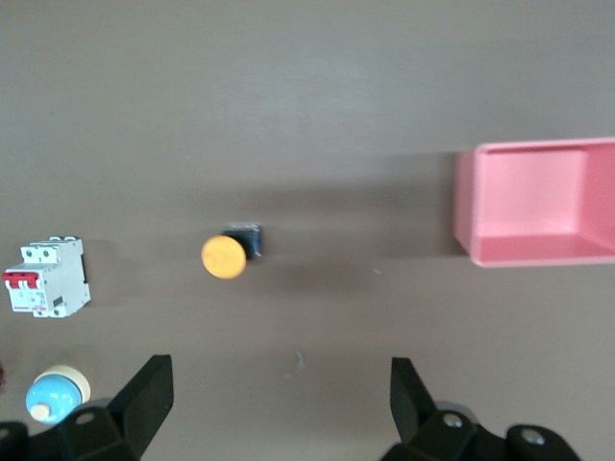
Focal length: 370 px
Question: gripper aperture needed for the yellow button at column 223, row 254? Report lengths in centimetres.
Answer: 4.1 centimetres

Question: distance camera the pink box at column 534, row 202
Report lengths in centimetres.
Answer: 39.0 centimetres

